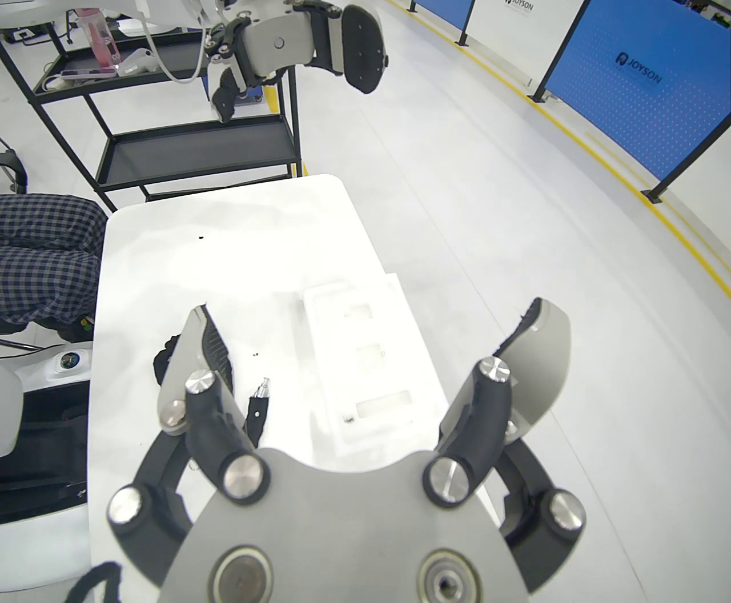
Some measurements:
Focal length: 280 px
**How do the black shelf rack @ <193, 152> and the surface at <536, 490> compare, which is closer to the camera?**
the surface at <536, 490>

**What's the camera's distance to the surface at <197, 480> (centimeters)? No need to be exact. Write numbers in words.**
forty centimetres

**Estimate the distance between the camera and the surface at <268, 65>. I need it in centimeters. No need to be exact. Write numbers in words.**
twenty-three centimetres

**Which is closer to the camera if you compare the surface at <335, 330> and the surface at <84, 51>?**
the surface at <335, 330>

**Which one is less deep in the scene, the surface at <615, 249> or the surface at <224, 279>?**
the surface at <224, 279>

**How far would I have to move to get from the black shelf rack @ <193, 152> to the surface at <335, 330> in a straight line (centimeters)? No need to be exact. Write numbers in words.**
one hundred six centimetres

